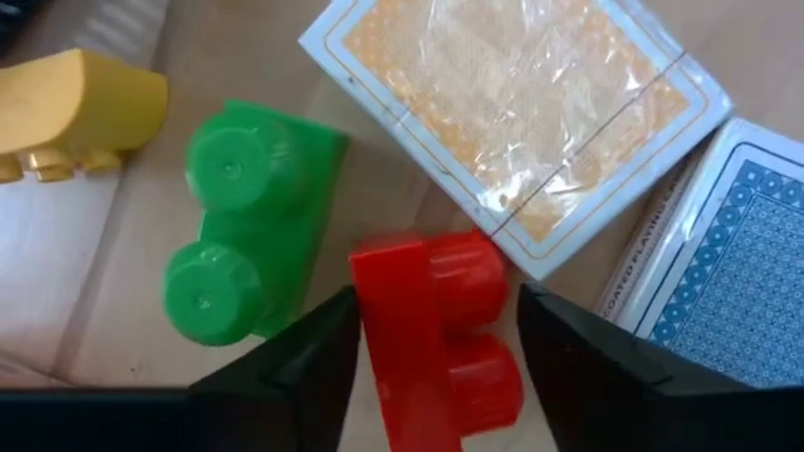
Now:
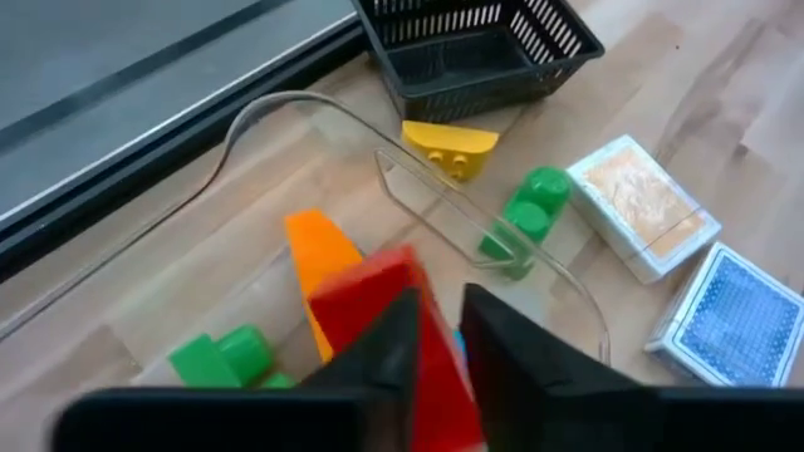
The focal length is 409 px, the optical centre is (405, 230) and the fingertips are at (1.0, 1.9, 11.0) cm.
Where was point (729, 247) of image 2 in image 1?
[761, 129]
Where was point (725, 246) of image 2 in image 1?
[753, 128]
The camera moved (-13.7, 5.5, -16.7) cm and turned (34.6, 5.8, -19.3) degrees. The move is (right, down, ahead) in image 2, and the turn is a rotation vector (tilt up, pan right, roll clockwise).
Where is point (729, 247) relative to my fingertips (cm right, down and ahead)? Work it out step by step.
Same point in image 1: (761, 129)
Lens distortion: small
Corrected for the turn = (761, 129) rotated by (-34.6, -5.8, 19.3) degrees = (703, 505)
Disparity in y = 505 - 247 = 258 px
Pixels from centre = 505 - 230 = 275 px
Depth = (focal length * move down - pixels from centre * move ahead) / disparity = (409 * 5.5 - 275 * (-16.7)) / 258 = (2249.5 - (-4592.5)) / 258 = 6842 / 258 = 26.5 cm
Right of the camera: about 21.3 cm
Down from the camera: about 1.2 cm
Offset = (right, down, depth) - fingertips = (21.3, 1.2, 26.5) - (1.0, 1.9, 11.0) = (20.3, -0.7, 15.5) cm
Between the fingers? no
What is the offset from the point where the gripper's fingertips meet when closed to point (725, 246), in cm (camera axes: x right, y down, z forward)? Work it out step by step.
Same point in image 1: (753, 128)
Lens distortion: small
Corrected for the turn = (753, 128) rotated by (-34.6, -5.8, 19.3) degrees = (695, 501)
Disparity in y = 501 - 246 = 255 px
Pixels from centre = 501 - 230 = 271 px
Depth = (focal length * move down - pixels from centre * move ahead) / disparity = (409 * 5.5 - 271 * (-16.7)) / 255 = (2249.5 - (-4525.7)) / 255 = 6775.2 / 255 = 26.6 cm
Right of the camera: about 21.1 cm
Down from the camera: about 1.1 cm
Offset = (right, down, depth) - fingertips = (21.1, 1.1, 26.6) - (1.0, 1.9, 11.0) = (20.1, -0.8, 15.6) cm
Between the fingers? no
